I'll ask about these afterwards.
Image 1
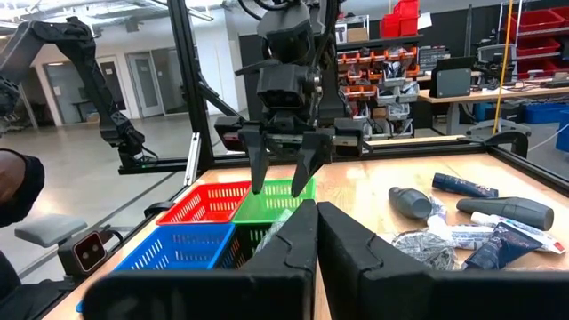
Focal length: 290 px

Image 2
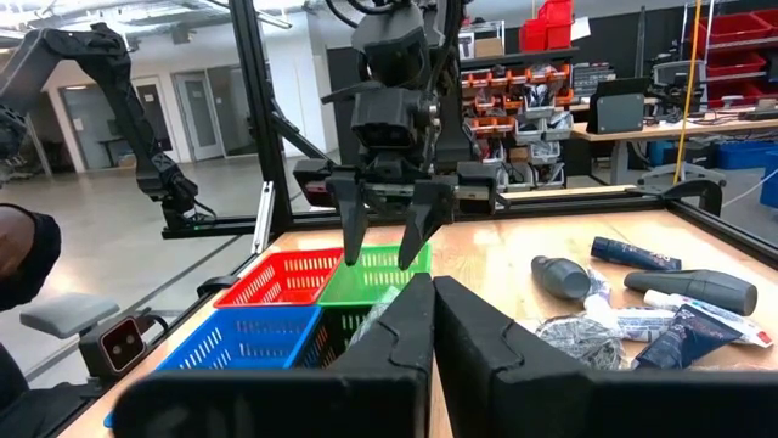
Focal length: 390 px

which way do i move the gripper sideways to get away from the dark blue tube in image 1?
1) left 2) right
1
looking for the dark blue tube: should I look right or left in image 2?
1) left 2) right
2
